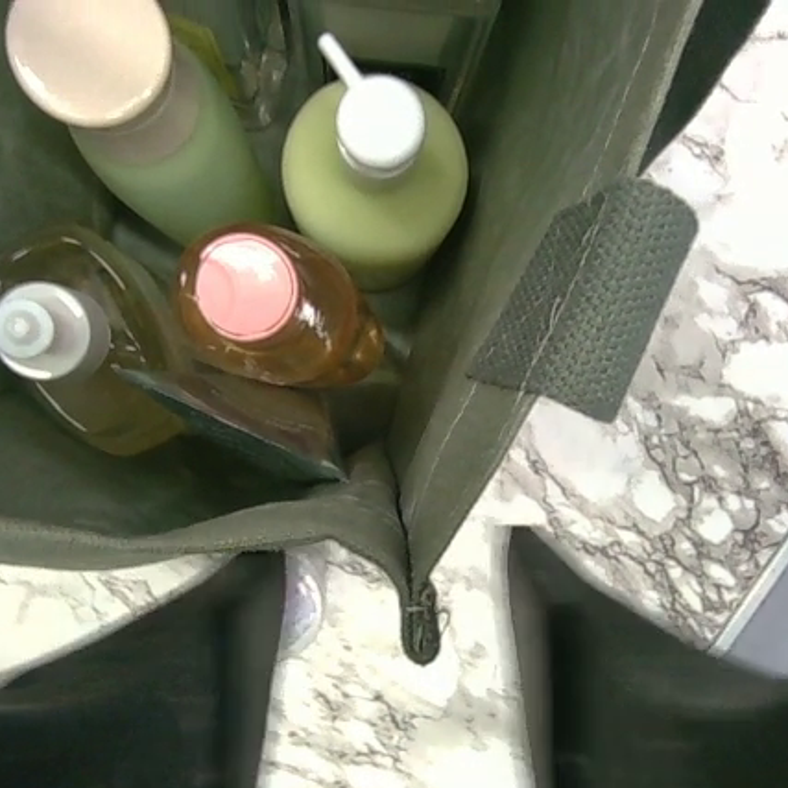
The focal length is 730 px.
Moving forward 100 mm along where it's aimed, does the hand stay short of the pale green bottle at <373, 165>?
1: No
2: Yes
2: Yes
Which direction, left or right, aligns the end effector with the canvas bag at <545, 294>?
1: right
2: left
1: right
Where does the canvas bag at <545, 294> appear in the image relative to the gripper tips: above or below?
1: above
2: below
1: above
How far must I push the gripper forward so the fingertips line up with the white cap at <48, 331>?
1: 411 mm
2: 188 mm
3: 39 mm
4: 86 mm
4: 86 mm
